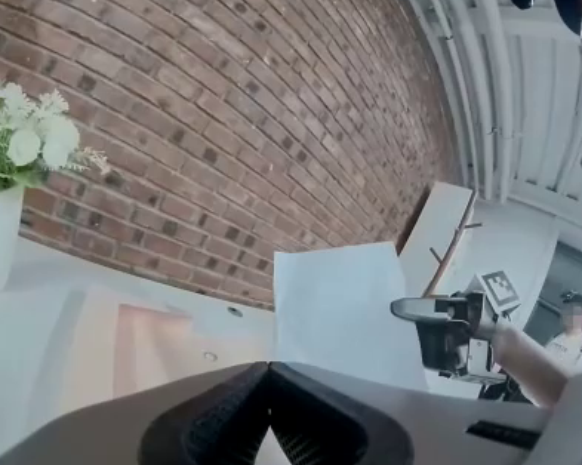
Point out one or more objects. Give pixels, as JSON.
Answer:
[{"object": "sheet", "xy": [338, 310]}]

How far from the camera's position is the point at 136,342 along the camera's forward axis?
32.6cm

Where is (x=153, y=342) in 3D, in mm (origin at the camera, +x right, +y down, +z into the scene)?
(-267, 214, 355)

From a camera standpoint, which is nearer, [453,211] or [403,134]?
[403,134]

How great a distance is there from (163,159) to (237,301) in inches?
22.33

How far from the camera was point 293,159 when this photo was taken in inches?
30.63

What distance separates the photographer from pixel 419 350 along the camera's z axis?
269 mm

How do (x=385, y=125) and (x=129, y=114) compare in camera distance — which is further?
(x=385, y=125)

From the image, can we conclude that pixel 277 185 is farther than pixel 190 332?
Yes

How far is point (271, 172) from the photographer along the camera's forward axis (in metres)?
0.740

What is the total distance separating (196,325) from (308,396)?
1.724 feet

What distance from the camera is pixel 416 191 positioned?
4.809 feet

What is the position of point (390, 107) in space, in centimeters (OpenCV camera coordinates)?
(50.3, -63.2, 102.6)

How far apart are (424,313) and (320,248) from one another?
74.2 cm

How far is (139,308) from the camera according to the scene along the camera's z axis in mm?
353

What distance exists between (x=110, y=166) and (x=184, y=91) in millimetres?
271

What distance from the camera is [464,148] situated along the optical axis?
1870 mm

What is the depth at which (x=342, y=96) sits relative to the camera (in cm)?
82.4
